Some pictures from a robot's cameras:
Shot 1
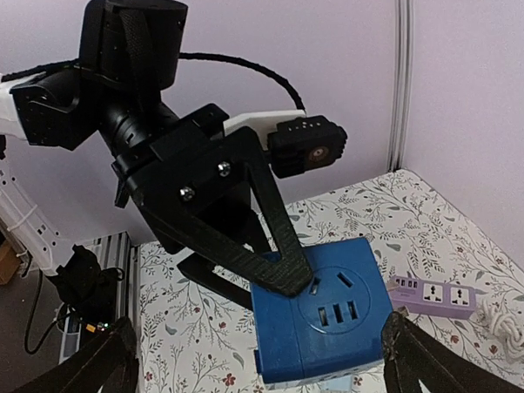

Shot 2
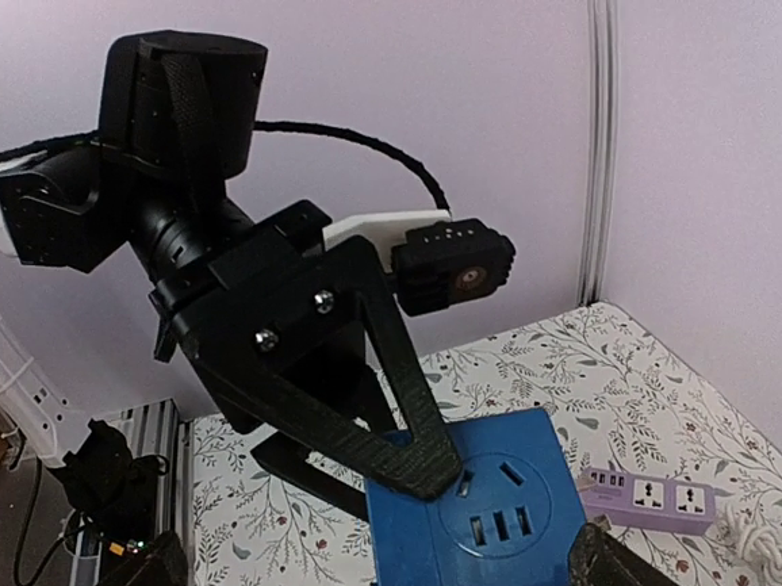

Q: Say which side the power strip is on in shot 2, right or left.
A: right
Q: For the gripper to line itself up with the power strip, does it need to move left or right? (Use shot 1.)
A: right
